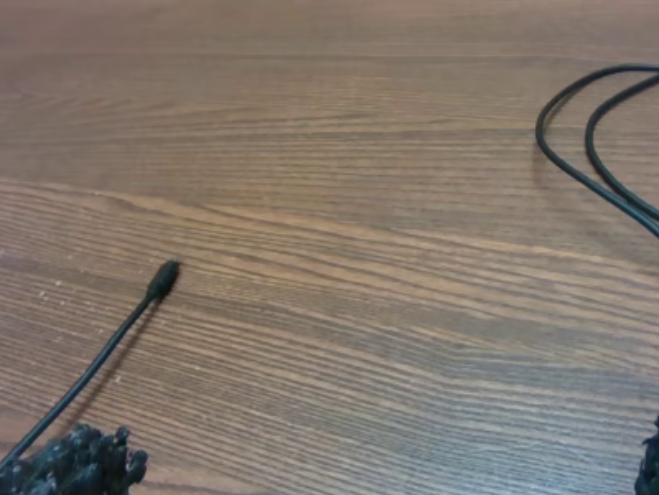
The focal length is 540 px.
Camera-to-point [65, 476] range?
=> Point [65, 476] sits about 8.1 cm away.
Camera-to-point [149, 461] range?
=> Point [149, 461] sits about 25.2 cm away.
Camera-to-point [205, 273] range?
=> Point [205, 273] sits about 33.2 cm away.
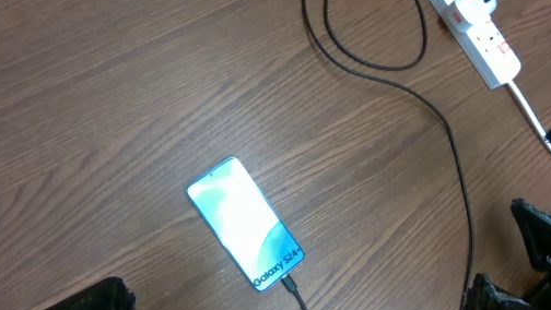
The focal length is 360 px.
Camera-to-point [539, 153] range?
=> Point [539, 153] sits about 55.1 cm away.
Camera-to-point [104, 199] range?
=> Point [104, 199] sits about 42.8 cm away.
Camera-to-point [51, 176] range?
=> Point [51, 176] sits about 42.4 cm away.
